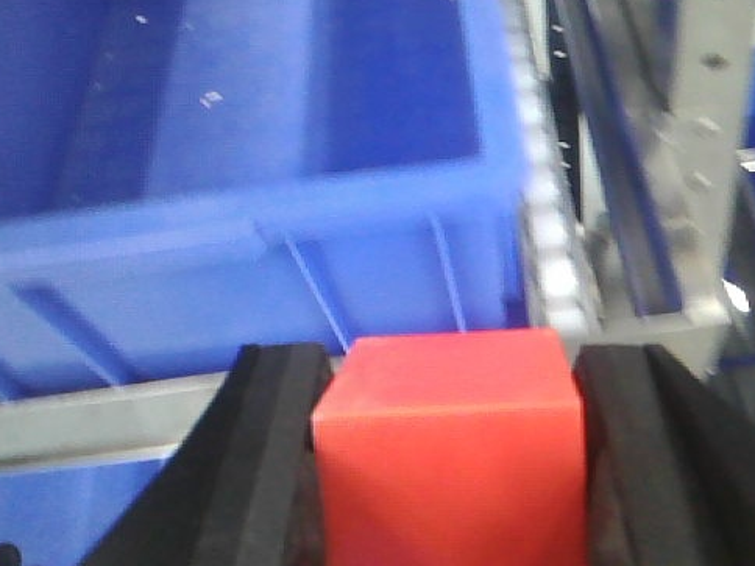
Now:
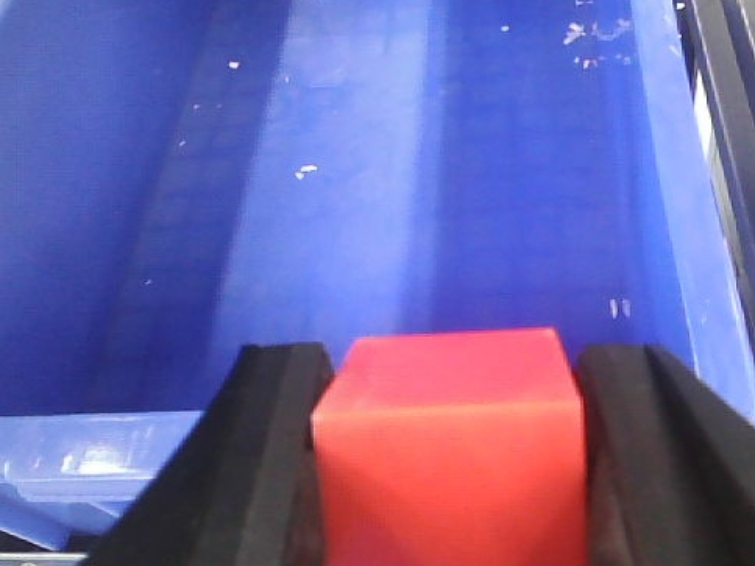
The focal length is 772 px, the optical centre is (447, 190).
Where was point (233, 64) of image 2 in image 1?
[140, 18]
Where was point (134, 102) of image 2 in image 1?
[52, 46]
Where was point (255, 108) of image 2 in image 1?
[162, 52]
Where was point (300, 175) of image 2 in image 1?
[205, 101]
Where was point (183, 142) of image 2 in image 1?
[98, 84]
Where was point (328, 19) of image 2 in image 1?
out of view
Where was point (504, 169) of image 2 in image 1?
[382, 83]
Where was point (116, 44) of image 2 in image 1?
out of view
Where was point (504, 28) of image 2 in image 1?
out of view
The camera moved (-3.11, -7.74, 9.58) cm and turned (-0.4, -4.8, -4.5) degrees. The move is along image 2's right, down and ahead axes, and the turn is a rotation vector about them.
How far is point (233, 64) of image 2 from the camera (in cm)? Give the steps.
Match in image 1: (140, 18)
Lens distortion: small
Without the rotation = (140, 18) rotated by (0.4, 4.8, 4.5) degrees = (226, -3)
Disparity in y = -3 - 64 = -67 px
Pixels from centre = -3 - 190 = -193 px
Depth = (focal length * move down - pixels from centre * move ahead) / disparity = (772 * (-7.74) - (-193) * 9.58) / (-67) = (-5975.28 - (-1848.94)) / (-67) = -4126.34 / (-67) = 61.6 cm
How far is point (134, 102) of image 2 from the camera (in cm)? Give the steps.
Match in image 1: (52, 46)
Lens distortion: small
Without the rotation = (52, 46) rotated by (0.4, 4.8, 4.5) degrees = (142, 19)
Disparity in y = 19 - 102 = -83 px
Pixels from centre = 19 - 190 = -171 px
Depth = (focal length * move down - pixels from centre * move ahead) / disparity = (772 * (-7.74) - (-171) * 9.58) / (-83) = (-5975.28 - (-1638.18)) / (-83) = -4337.1 / (-83) = 52.3 cm
